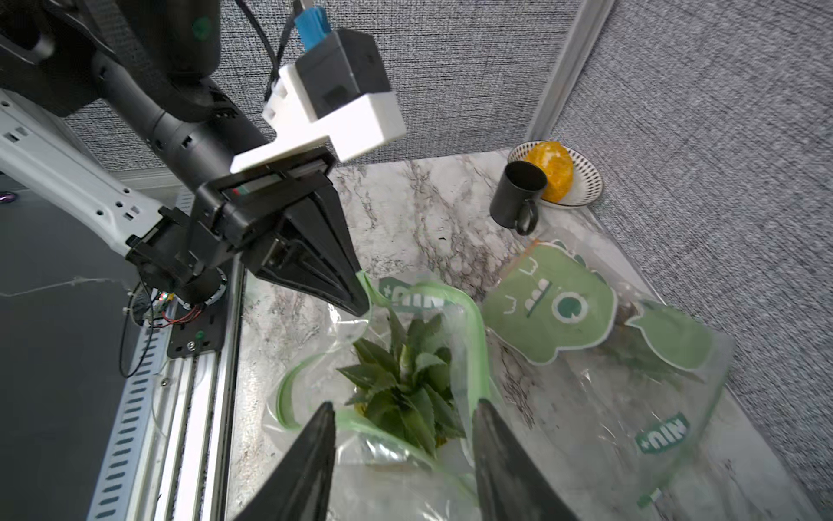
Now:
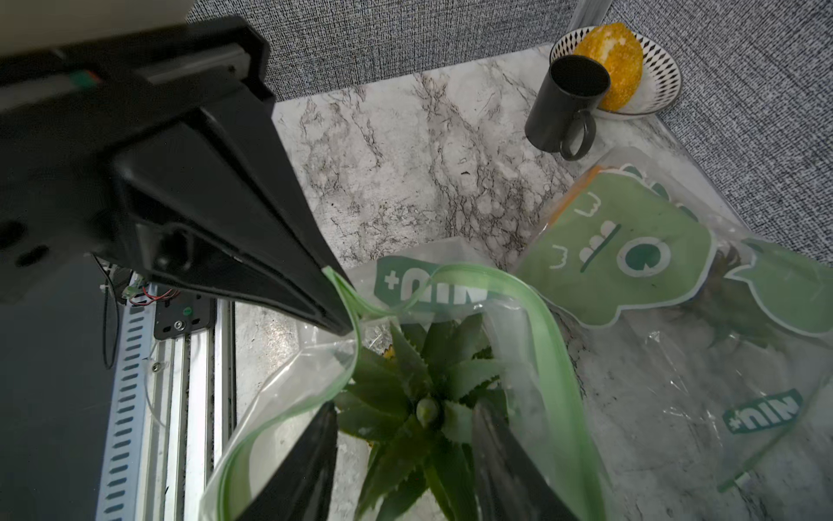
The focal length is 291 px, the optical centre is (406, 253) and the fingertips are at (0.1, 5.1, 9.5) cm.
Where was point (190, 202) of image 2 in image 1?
[305, 230]
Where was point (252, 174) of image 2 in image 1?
[331, 223]
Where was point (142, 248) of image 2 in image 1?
[268, 252]
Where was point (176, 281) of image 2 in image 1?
[273, 275]
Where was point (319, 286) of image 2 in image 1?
[354, 282]
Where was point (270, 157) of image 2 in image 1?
[336, 214]
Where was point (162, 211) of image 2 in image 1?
[294, 233]
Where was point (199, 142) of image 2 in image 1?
[313, 206]
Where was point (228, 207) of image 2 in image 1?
[318, 235]
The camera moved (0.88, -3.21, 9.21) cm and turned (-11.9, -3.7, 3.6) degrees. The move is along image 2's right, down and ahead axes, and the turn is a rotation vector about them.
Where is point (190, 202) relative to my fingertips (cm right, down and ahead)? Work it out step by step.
In image 1: (305, 230)
Lens distortion: small
Corrected for the turn = (305, 230) rotated by (11.9, 3.7, -3.6) degrees = (319, 174)
Shift in x = 319 − 190 = 129 px
Pixels from centre = 319 − 406 = -87 px
Depth = (focal length × move right − pixels from centre × move ahead) / shift = (291 × 0.88 − (-87) × 9.21) / 129 = (256.08 − (-801.27)) / 129 = 1057.35 / 129 = 8.2 cm
Right of the camera = (x − centre x) × depth / focal length = (190 − 406) × 8.2 / 291 = -6.1 cm
Down from the camera = (y − centre y) × depth / focal length = (202 − 253) × 8.2 / 291 = -1.4 cm
Offset = (right, down, depth) − fingertips = (-6.1, -1.4, 8.2) − (0.1, 5.1, 9.5) = (-6.2, -6.5, -1.3) cm
Would closing now pinch that exact spot? no
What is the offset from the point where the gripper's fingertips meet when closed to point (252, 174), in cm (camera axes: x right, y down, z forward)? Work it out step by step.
In image 1: (331, 223)
Lens distortion: small
Corrected for the turn = (331, 223) rotated by (11.9, 3.7, -3.6) degrees = (344, 165)
Shift in x = 344 − 252 = 92 px
Pixels from centre = 344 − 406 = -62 px
Depth = (focal length × move right − pixels from centre × move ahead) / shift = (291 × 0.88 − (-62) × 9.21) / 92 = (256.08 − (-571.02)) / 92 = 827.1 / 92 = 9.0 cm
Right of the camera = (x − centre x) × depth / focal length = (252 − 406) × 9.0 / 291 = -4.8 cm
Down from the camera = (y − centre y) × depth / focal length = (174 − 253) × 9.0 / 291 = -2.4 cm
Offset = (right, down, depth) − fingertips = (-4.8, -2.4, 9.0) − (0.1, 5.1, 9.5) = (-4.9, -7.5, -0.5) cm
Would closing now pinch that exact spot? no
